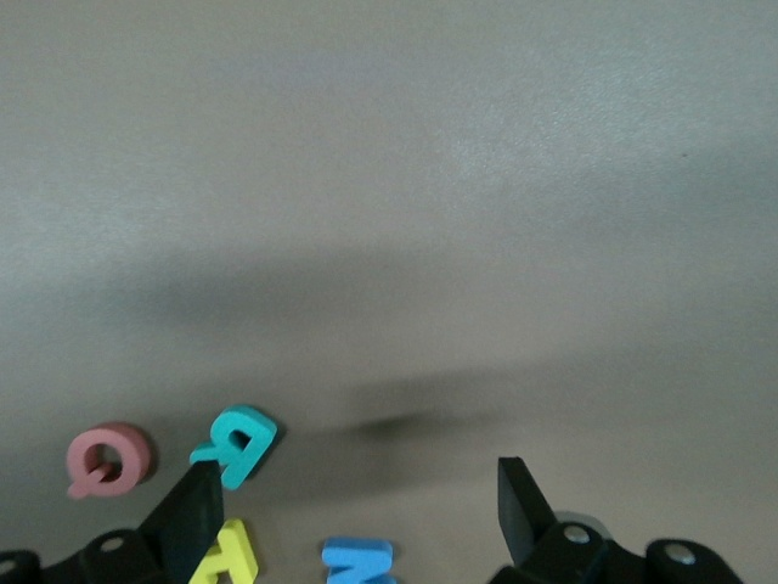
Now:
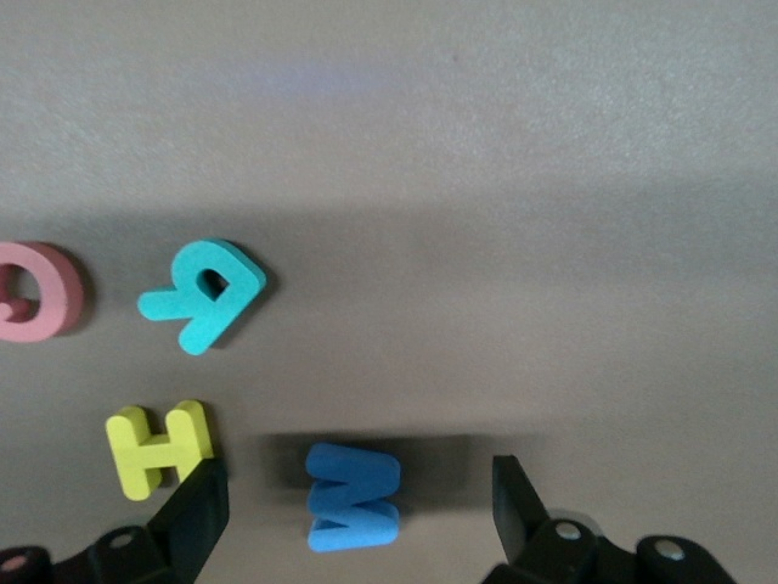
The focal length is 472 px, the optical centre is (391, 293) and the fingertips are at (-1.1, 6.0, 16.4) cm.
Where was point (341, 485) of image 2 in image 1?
[349, 569]
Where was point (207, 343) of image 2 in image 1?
[241, 480]
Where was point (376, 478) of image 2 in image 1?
[374, 560]
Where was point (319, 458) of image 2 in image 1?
[330, 549]
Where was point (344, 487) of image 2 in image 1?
[351, 570]
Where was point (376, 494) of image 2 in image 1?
[375, 572]
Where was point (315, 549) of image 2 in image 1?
out of view
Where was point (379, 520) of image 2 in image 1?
out of view
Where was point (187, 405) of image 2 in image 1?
[231, 523]
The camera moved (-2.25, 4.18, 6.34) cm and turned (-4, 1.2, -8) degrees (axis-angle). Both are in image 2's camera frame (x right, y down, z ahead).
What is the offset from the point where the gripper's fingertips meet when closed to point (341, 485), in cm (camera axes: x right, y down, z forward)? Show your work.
In image 1: (349, 569)
Lens distortion: small
Corrected for the turn = (349, 569) rotated by (4, -1.2, 8) degrees = (306, 518)
Parallax in x = 306 - 341 = -35 px
Pixels from centre = 306 - 391 = -85 px
Depth = (focal length · move right - pixels from centre · move ahead) / parallax = (472 · (-2.25) - (-85) · 6.34) / (-35) = (-1062 - (-538.9)) / (-35) = -523.1 / (-35) = 14.9 cm
Right of the camera = (x - centre x) · depth / focal length = (341 - 391) · 14.9 / 472 = -1.6 cm
Down from the camera = (y - centre y) · depth / focal length = (485 - 293) · 14.9 / 472 = 6.1 cm
Offset = (right, down, depth) - fingertips = (-1.6, 6.1, 14.9) - (-1.1, 6.0, 16.4) = (-0.5, 0.1, -1.5) cm
Between the fingers? yes
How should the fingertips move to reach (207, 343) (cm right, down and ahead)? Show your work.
In image 1: (241, 480)
Lens distortion: small
Corrected for the turn = (241, 480) rotated by (4, -1.2, 8) degrees = (212, 421)
Parallax in y = 421 - 343 = 78 px
Pixels from centre = 421 - 293 = 128 px
Depth = (focal length · move down - pixels from centre · move ahead) / parallax = (472 · 4.18 - 128 · 6.34) / 78 = (1972.96 - 811.52) / 78 = 1161.44 / 78 = 14.9 cm
Right of the camera = (x - centre x) · depth / focal length = (207 - 391) · 14.9 / 472 = -5.8 cm
Down from the camera = (y - centre y) · depth / focal length = (343 - 293) · 14.9 / 472 = 1.6 cm
Offset = (right, down, depth) - fingertips = (-5.8, 1.6, 14.9) - (-1.1, 6.0, 16.4) = (-4.7, -4.4, -1.5) cm
Between the fingers? no
